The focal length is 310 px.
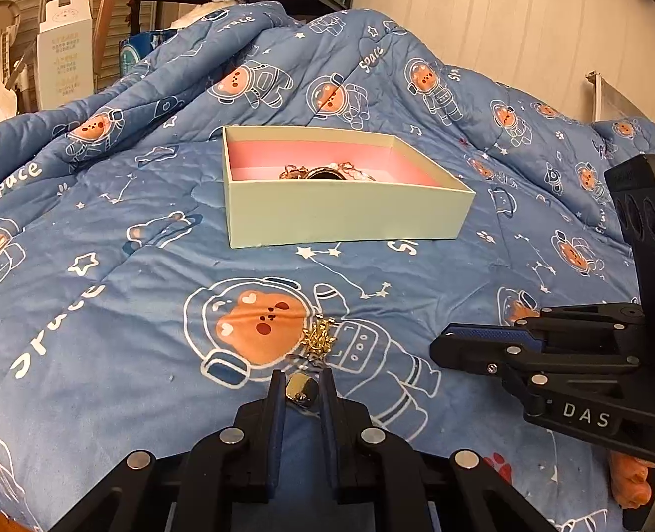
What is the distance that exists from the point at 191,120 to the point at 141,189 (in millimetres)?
165

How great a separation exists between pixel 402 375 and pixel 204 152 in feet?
1.07

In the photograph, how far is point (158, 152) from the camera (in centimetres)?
31.6

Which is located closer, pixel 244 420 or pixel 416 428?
pixel 244 420

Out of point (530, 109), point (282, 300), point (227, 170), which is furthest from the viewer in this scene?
point (530, 109)

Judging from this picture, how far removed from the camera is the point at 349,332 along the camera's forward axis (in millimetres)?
155

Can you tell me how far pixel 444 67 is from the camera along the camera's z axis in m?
0.51

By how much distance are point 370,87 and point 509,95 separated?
351mm

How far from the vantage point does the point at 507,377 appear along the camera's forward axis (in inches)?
4.47

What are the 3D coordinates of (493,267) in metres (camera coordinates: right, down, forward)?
(0.149, -0.002, 0.247)

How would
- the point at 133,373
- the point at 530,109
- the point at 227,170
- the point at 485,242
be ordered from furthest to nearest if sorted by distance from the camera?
1. the point at 530,109
2. the point at 485,242
3. the point at 227,170
4. the point at 133,373

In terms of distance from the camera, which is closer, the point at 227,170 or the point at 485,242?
the point at 227,170

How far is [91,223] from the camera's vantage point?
184mm

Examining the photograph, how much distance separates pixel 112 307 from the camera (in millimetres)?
131

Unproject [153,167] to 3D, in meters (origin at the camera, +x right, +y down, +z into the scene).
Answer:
(-0.183, -0.111, 0.278)

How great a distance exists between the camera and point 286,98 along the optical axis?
39.0 cm

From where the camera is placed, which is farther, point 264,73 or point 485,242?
point 264,73

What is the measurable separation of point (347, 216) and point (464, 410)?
0.475ft

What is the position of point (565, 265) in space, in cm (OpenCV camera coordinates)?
(29.6, -1.0, 29.5)

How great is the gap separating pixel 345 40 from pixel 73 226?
0.45 meters

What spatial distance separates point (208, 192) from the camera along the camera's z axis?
0.853 feet

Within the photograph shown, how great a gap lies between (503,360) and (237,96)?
0.41m

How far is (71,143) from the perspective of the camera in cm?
22.7
